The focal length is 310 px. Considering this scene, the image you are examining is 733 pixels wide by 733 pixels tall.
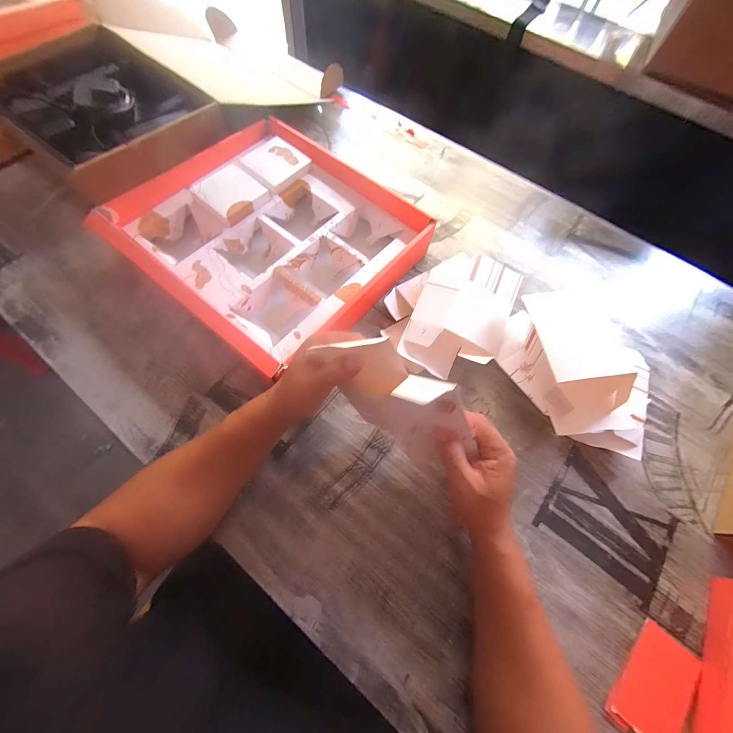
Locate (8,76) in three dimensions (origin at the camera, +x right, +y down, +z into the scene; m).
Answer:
(-0.638, -0.518, 0.551)

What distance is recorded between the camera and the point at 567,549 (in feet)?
1.179

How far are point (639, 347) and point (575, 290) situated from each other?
128 millimetres

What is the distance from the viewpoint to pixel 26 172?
22.51 inches

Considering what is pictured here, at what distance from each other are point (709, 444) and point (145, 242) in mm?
850

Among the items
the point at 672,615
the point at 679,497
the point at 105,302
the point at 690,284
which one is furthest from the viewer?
the point at 690,284

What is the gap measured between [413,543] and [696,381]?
481mm

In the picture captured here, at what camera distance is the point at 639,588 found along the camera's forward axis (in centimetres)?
35.0

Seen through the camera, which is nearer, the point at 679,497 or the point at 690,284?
the point at 679,497

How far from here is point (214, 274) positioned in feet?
1.441

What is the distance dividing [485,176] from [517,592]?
0.683m

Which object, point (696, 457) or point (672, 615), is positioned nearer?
point (672, 615)

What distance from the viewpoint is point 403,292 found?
46.9cm

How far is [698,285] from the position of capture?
20.72 inches

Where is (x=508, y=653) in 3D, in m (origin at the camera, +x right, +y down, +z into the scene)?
(0.126, 0.254, 0.273)

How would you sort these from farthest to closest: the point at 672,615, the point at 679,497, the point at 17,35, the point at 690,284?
the point at 17,35 → the point at 690,284 → the point at 679,497 → the point at 672,615

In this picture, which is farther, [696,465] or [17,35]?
[17,35]

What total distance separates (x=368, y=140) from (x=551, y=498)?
2.385 feet

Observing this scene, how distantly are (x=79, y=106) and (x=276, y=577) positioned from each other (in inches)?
32.09

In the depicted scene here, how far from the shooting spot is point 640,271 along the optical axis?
0.536m

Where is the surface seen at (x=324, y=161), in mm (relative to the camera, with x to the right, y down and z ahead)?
(-72, -349, 525)

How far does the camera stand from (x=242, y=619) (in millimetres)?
352

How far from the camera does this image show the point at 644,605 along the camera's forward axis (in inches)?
13.50
